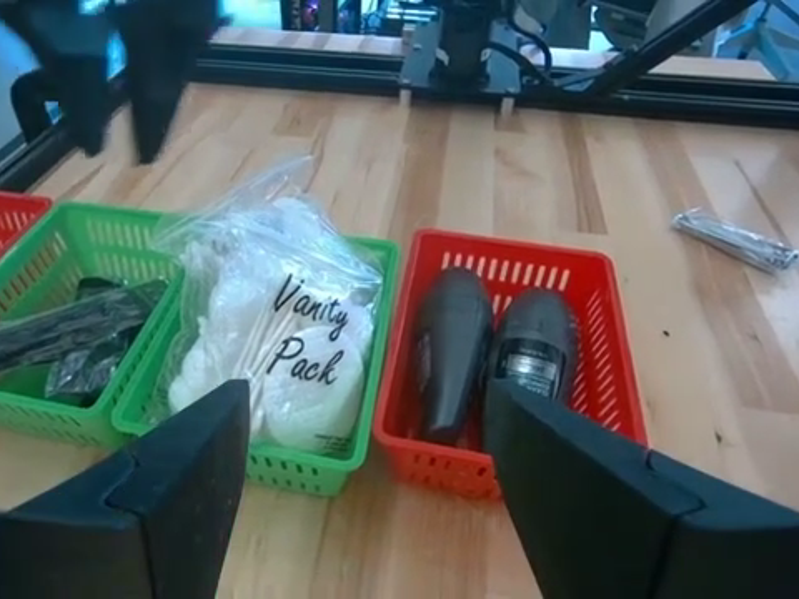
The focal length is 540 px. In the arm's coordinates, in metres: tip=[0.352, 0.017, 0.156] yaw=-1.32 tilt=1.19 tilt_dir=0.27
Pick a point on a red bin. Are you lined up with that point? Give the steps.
Red bin: pixel (515, 265)
Going straight down, the gripper lands: below the picture
Offset right in the picture ≈ 0.098 m
Offset up in the picture ≈ 0.190 m
Picture right, in the arm's axes = (cos(yaw), sin(yaw)) = (cos(-1.32), sin(-1.32)) = (0.248, -0.969)
Picture up, in the arm's axes = (-sin(yaw), cos(yaw)) = (0.969, 0.248)
Move = offset right × picture right + offset up × picture up = 0.098 × (0.248, -0.969) + 0.190 × (0.969, 0.248) = (0.208, -0.048) m
New position = tip + move = (0.352, 0.017) + (0.208, -0.048) = (0.560, -0.031) m
Length of the move = √(0.208² + (-0.048)²) = 0.213 m
Lined up (within 0.02 m)? 0.213 ≥ 0.02, so no
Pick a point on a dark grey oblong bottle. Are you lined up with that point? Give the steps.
Dark grey oblong bottle: pixel (451, 325)
Going straight down, the gripper lands: below the picture
Offset right in the picture ≈ 0.052 m
Offset up in the picture ≈ 0.143 m
Picture right, in the arm's axes = (cos(yaw), sin(yaw)) = (cos(-1.32), sin(-1.32)) = (0.248, -0.969)
Picture up, in the arm's axes = (-sin(yaw), cos(yaw)) = (0.969, 0.248)
Move = offset right × picture right + offset up × picture up = 0.052 × (0.248, -0.969) + 0.143 × (0.969, 0.248) = (0.151, -0.015) m
New position = tip + move = (0.352, 0.017) + (0.151, -0.015) = (0.503, 0.002) m
Length of the move = √(0.151² + (-0.015)²) = 0.152 m
Lined up (within 0.02 m)? 0.152 ≥ 0.02, so no
